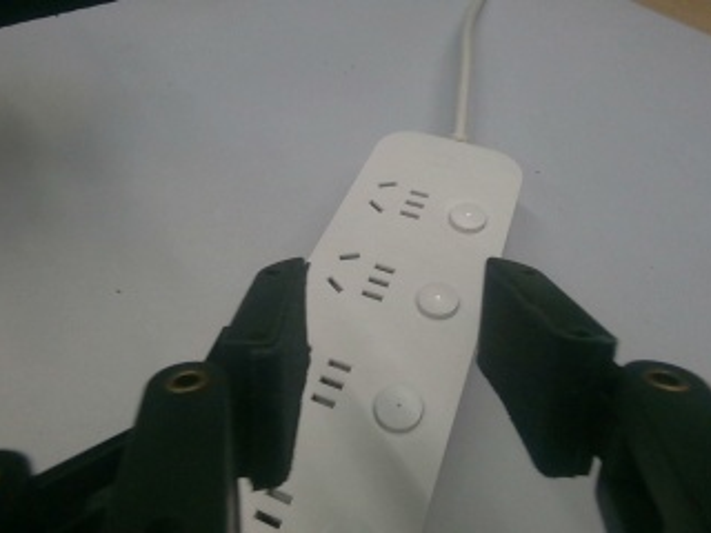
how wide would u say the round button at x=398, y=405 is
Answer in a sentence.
The span of the round button at x=398, y=405 from edge to edge is 1.4 cm.

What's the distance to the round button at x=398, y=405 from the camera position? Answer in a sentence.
The estimated depth of the round button at x=398, y=405 from the camera is 14.7 cm.

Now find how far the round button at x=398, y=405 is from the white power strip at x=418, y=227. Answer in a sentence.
The actual distance between the white power strip at x=418, y=227 and the round button at x=398, y=405 is close to 7.5 cm.

